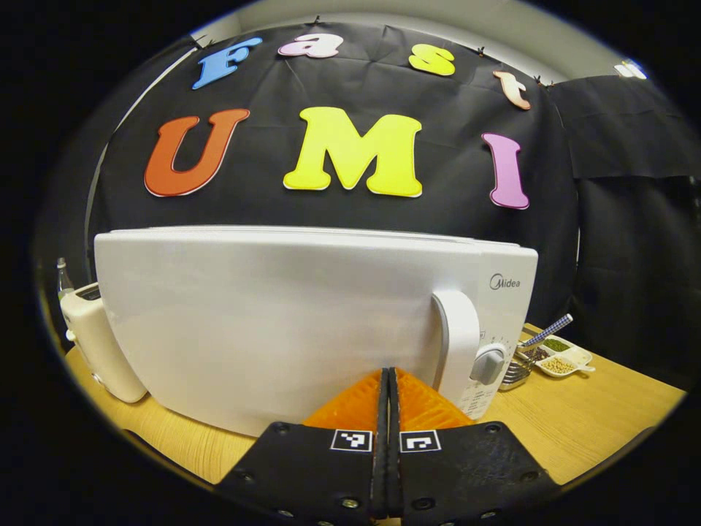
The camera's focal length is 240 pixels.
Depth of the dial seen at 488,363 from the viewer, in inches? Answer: 5.6 inches
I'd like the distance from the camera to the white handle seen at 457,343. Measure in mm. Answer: 107 millimetres
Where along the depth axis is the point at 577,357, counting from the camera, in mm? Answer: 246 millimetres
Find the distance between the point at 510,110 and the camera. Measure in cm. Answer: 50.8 centimetres
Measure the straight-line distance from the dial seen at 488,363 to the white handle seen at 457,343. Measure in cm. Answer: 7.2 centimetres
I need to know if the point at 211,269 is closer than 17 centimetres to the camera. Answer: Yes
